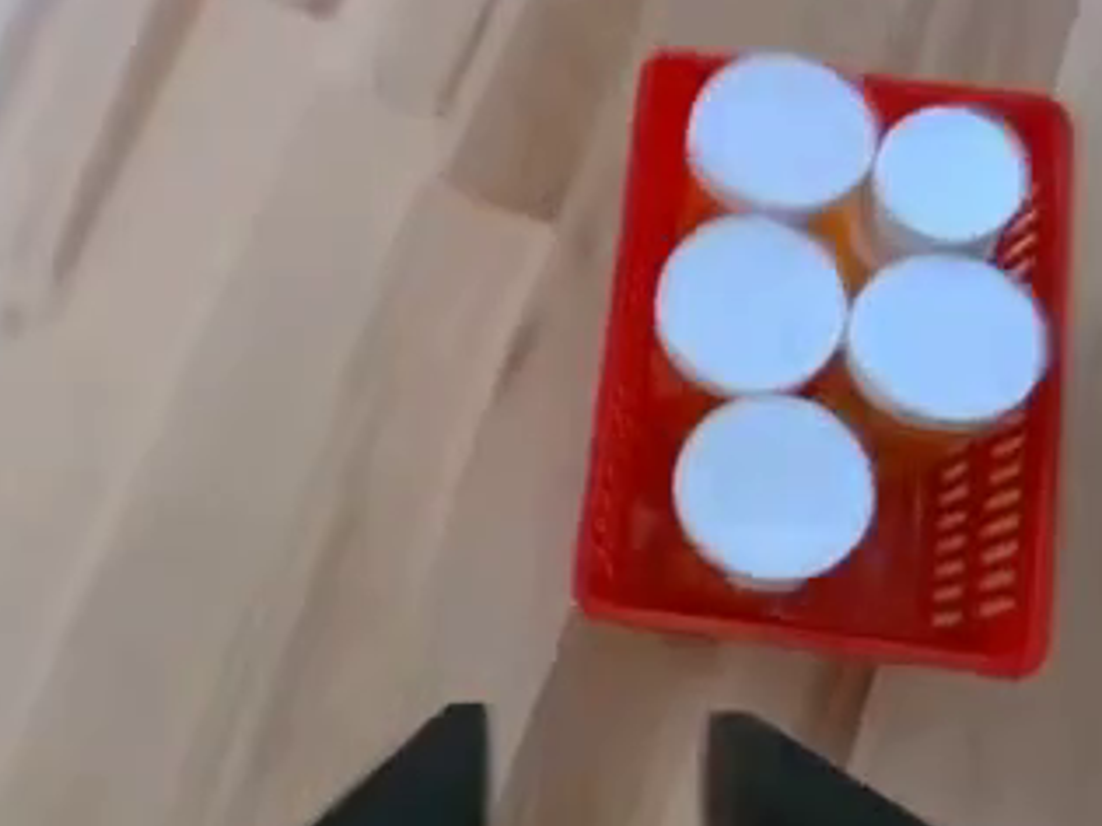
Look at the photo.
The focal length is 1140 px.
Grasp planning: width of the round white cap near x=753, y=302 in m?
~0.044 m.
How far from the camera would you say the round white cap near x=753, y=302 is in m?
~0.270 m.
